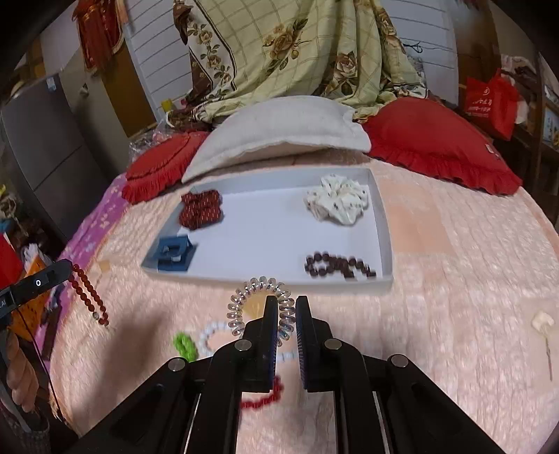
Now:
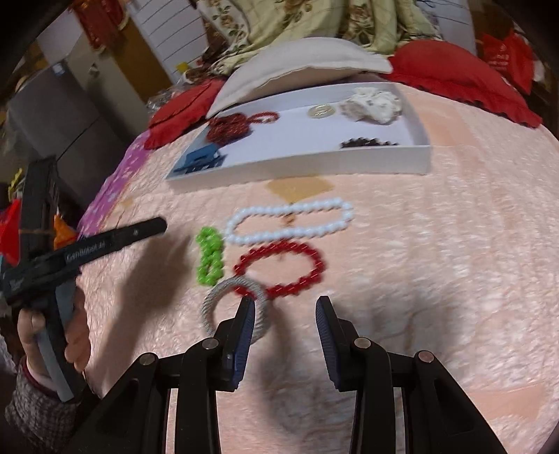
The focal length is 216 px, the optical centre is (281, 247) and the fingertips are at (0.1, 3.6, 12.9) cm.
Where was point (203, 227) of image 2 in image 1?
[178, 331]
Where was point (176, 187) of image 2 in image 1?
[150, 275]
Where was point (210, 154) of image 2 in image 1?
[182, 245]
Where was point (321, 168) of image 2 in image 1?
[282, 289]
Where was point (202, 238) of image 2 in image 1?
[178, 343]
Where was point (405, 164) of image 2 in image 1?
[363, 290]
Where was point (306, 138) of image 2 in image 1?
[273, 239]
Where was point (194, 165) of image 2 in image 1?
[167, 257]
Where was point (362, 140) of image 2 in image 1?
[324, 256]
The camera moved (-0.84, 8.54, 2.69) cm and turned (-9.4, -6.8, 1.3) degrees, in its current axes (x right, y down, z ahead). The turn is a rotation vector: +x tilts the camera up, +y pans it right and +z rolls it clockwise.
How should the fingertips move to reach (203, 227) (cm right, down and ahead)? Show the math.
Match in image 1: (178, 331)
Lens distortion: too large to triangulate
Estimated depth ≈ 21.7 cm
Right of the camera ≈ -8.3 cm
Down from the camera ≈ -2.1 cm
Offset = (right, down, depth) - fingertips = (-8.3, -2.1, 21.7) - (0.1, 3.6, 12.9) = (-8.4, -5.7, 8.8) cm
Between the fingers? no
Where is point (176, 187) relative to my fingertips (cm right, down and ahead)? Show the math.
Match in image 1: (150, 275)
Lens distortion: too large to triangulate
Estimated depth ≈ 27.7 cm
Right of the camera ≈ -15.3 cm
Down from the camera ≈ -8.8 cm
Offset = (right, down, depth) - fingertips = (-15.3, -8.8, 27.7) - (0.1, 3.6, 12.9) = (-15.4, -12.4, 14.8) cm
Between the fingers? no
